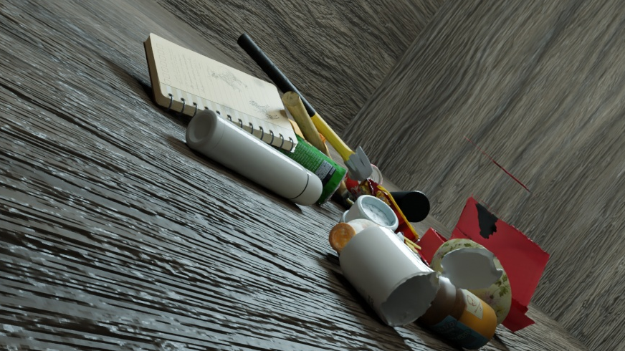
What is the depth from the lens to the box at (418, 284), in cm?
72.7
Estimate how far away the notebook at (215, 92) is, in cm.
97.8
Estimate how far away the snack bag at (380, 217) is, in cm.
131.8
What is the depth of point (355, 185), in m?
1.28
